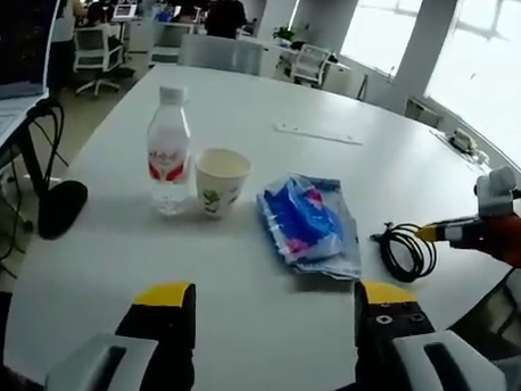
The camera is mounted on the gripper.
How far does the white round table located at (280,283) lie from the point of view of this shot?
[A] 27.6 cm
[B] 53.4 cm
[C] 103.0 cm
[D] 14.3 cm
[A]
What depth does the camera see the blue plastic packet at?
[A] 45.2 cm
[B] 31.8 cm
[B]
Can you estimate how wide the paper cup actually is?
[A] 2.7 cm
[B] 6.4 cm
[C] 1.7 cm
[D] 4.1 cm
[B]
